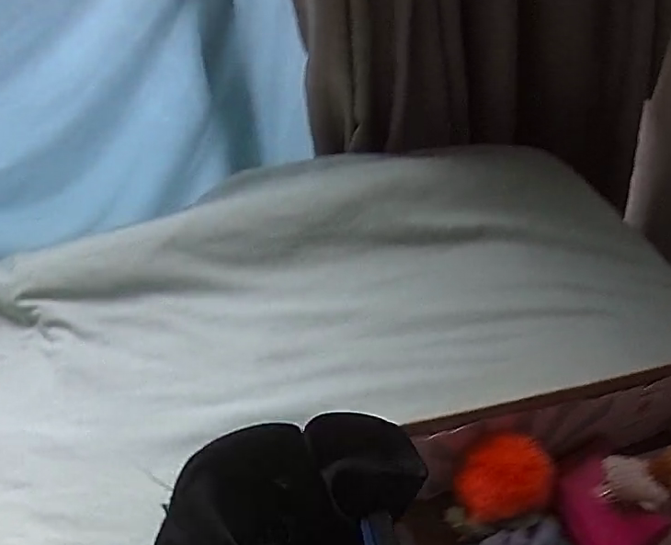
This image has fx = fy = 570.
Operator: What's the z-distance of the point at column 217, row 325 from the camera (cm)? Tell me briefly.
Robot: 59.1 cm, roughly.
Operator: Estimate depth: the point at column 600, row 358. (in cm) Tell me briefly.
Robot: Looks like 50.8 cm.
Operator: how far away is the point at column 188, row 330 from the camera in this shot
(in cm) Tell me briefly.
Robot: Somewhere near 59.1 cm.
Operator: Looking at this photo, is the point at column 423, row 410 farther from the camera than the point at column 484, row 173? Reply YES or NO.
Robot: NO
Operator: the depth at the point at column 19, row 56 (cm)? Tell me briefly.
Robot: 78.4 cm.
Operator: How far is the point at column 10, row 50 from me, looking through this camera (cm)? Tell me briefly.
Robot: Roughly 77.2 cm.
